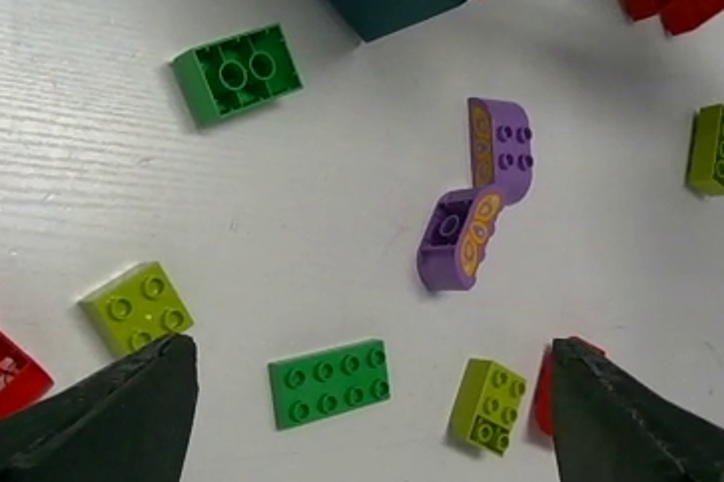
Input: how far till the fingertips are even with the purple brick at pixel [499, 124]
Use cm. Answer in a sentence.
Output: The fingertips would draw even with the purple brick at pixel [499, 124] after a forward move of 26.8 centimeters.
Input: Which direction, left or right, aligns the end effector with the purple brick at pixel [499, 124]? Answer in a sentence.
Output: With the gripper as reference, the purple brick at pixel [499, 124] sits to the right.
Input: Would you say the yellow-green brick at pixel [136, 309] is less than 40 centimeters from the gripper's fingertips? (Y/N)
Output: Y
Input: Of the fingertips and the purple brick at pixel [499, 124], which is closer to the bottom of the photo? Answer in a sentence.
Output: The fingertips are nearer the bottom of the photo than the purple brick at pixel [499, 124].
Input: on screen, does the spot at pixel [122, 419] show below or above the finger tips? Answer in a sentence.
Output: In the camera image, the spot at pixel [122, 419] is below the finger tips.
